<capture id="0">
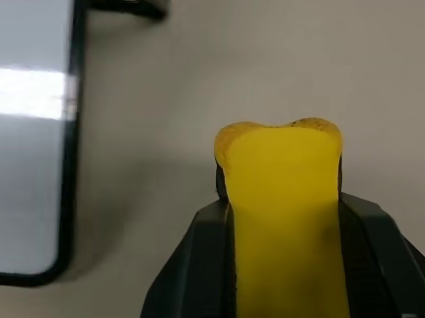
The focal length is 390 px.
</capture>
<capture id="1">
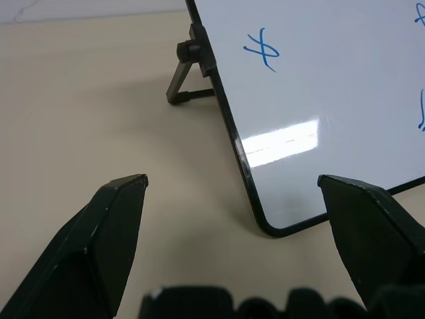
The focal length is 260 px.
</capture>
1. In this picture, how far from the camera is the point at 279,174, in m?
Approx. 0.16 m.
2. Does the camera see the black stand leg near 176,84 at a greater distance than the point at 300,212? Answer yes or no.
Yes.
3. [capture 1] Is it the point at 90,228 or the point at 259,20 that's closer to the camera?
The point at 90,228.
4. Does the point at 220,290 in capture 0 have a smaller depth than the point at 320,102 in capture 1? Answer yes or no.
Yes.
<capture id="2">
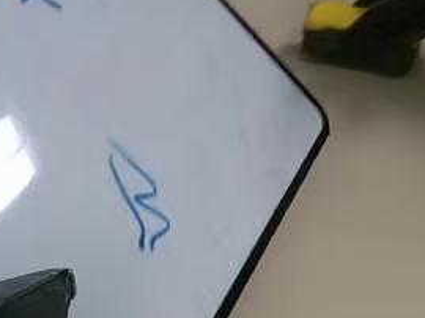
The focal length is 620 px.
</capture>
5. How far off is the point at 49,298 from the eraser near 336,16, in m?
Approx. 0.30 m.
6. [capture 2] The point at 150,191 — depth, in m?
Approx. 0.21 m.
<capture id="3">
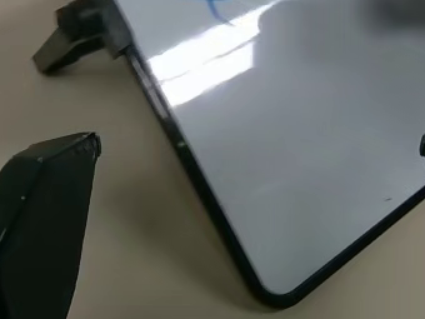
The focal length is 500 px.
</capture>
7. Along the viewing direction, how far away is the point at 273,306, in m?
Approx. 0.18 m.
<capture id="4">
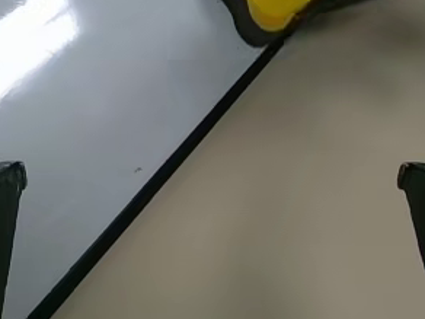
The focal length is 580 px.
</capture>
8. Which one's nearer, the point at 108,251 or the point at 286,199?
The point at 108,251.
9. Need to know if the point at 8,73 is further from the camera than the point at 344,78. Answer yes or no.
No.
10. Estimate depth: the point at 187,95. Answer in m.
Approx. 0.20 m.
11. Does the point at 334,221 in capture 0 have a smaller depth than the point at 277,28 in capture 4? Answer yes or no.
Yes.
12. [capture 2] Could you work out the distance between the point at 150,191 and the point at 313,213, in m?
Approx. 0.09 m.
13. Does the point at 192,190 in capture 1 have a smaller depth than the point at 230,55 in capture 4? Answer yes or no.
Yes.
